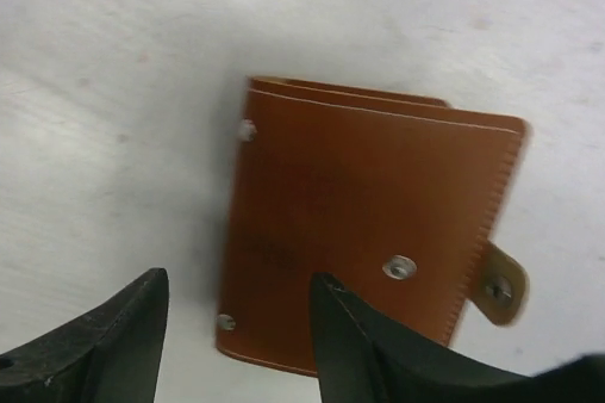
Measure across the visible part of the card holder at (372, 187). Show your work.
Actual span ≈ 8.6 cm
Edges: (230, 218), (500, 251)
Span in the image = √((500 − 230)² + (251 − 218)²) = 272 px
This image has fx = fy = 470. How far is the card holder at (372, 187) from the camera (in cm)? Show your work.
Depth = focal length × actual span / span in the image = 470 × 8.6 / 272 = 14.9 cm
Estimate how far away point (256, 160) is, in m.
0.15
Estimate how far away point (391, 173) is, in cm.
14.1
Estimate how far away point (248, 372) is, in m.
0.20
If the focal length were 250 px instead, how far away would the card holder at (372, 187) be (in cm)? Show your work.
Depth = focal length × actual span / span in the image = 250 × 8.6 / 272 = 7.9 cm
